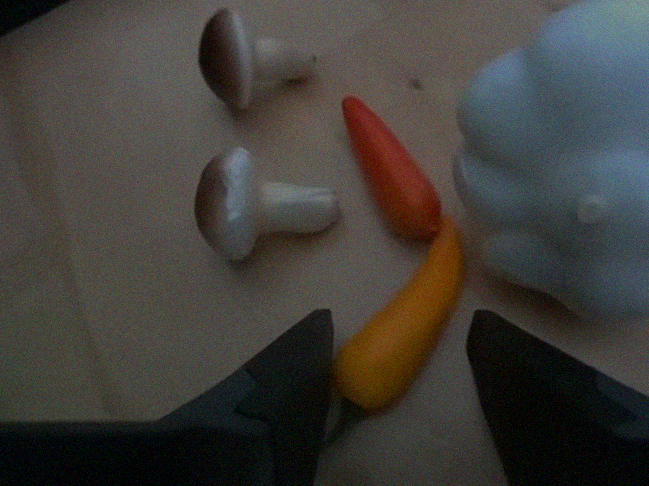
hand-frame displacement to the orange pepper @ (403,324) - left: 0 centimetres, up: 1 centimetre and back: 2 centimetres
